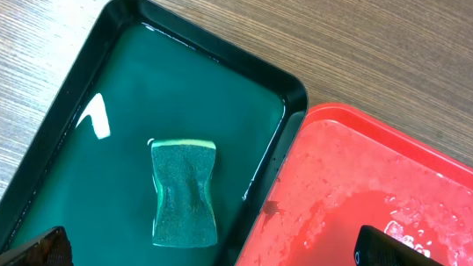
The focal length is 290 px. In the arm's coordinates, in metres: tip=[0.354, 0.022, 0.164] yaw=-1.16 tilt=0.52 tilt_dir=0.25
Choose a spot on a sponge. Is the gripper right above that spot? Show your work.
Sponge: pixel (185, 193)
Spot straight below the gripper: (197, 191)
Offset right in the image: about -0.011 m
Offset up in the image: about -0.002 m
Image right, in the arm's axes = (cos(yaw), sin(yaw)) = (cos(-1.16), sin(-1.16)) = (0.399, -0.917)
Image up, in the arm's axes = (-sin(yaw), cos(yaw)) = (0.917, 0.399)
Move = offset right * image right + offset up * image up = -0.011 * (0.399, -0.917) + (-0.002) * (0.917, 0.399) = (-0.006, 0.009) m
New position = tip + move = (0.354, 0.022) + (-0.006, 0.009) = (0.348, 0.031) m
Distance to move = sqrt((-0.006)^2 + 0.009^2) = 0.011 m
Lined up (within 0.02 m)? 0.011 < 0.02, so yes
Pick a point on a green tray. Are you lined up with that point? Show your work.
Green tray: pixel (135, 80)
Spot straight below the gripper: (197, 191)
Offset right in the image: about -0.057 m
Offset up in the image: about 0.099 m
Image right, in the arm's axes = (cos(yaw), sin(yaw)) = (cos(-1.16), sin(-1.16)) = (0.399, -0.917)
Image up, in the arm's axes = (-sin(yaw), cos(yaw)) = (0.917, 0.399)
Move = offset right * image right + offset up * image up = -0.057 * (0.399, -0.917) + 0.099 * (0.917, 0.399) = (0.068, 0.092) m
New position = tip + move = (0.354, 0.022) + (0.068, 0.092) = (0.422, 0.114) m
Distance to move = sqrt(0.068^2 + 0.092^2) = 0.114 m
Lined up (within 0.02 m)? 0.114 >= 0.02, so no
